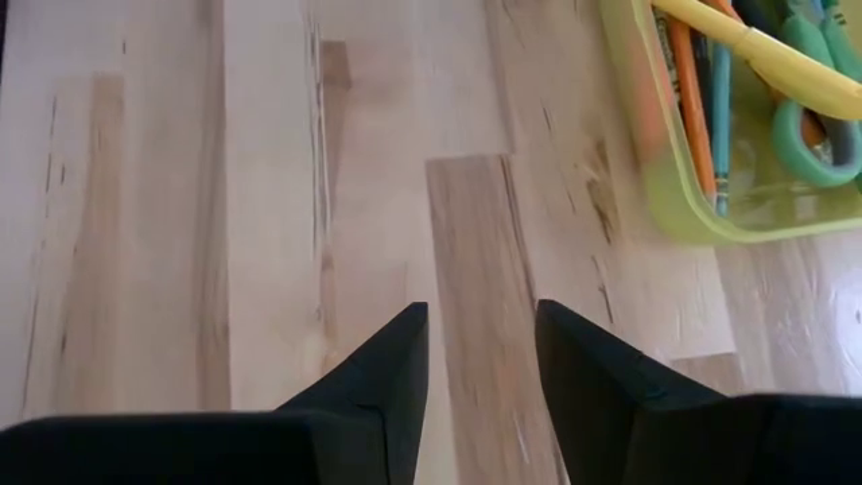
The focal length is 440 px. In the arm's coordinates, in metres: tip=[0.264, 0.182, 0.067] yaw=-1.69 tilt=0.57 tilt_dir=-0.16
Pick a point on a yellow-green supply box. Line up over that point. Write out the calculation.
Yellow-green supply box: at (783, 209)
Spot straight below the gripper: (460, 325)
Offset right in the image ≈ 0.157 m
Offset up in the image ≈ 0.055 m
Image right, in the arm's axes = (cos(yaw), sin(yaw)) = (cos(-1.69), sin(-1.69)) = (-0.119, -0.993)
Image up, in the arm's axes = (-sin(yaw), cos(yaw)) = (0.993, -0.119)
Move = offset right × image right + offset up × image up = 0.157 × (-0.119, -0.993) + 0.055 × (0.993, -0.119) = (0.036, -0.162) m
New position = tip + move = (0.264, 0.182) + (0.036, -0.162) = (0.300, 0.020) m
Length of the move = √(0.036² + (-0.162)²) = 0.166 m
Already lined up (within 0.02 m)? 0.166 ≥ 0.02, so no
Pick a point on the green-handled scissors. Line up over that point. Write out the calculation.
Green-handled scissors: at (827, 169)
Spot straight below the gripper: (460, 325)
Offset right in the image ≈ 0.158 m
Offset up in the image ≈ 0.066 m
Image right, in the arm's axes = (cos(yaw), sin(yaw)) = (cos(-1.69), sin(-1.69)) = (-0.119, -0.993)
Image up, in the arm's axes = (-sin(yaw), cos(yaw)) = (0.993, -0.119)
Move = offset right × image right + offset up × image up = 0.158 × (-0.119, -0.993) + 0.066 × (0.993, -0.119) = (0.047, -0.165) m
New position = tip + move = (0.264, 0.182) + (0.047, -0.165) = (0.311, 0.017) m
Length of the move = √(0.047² + (-0.165)²) = 0.172 m
Already lined up (within 0.02 m)? 0.172 ≥ 0.02, so no
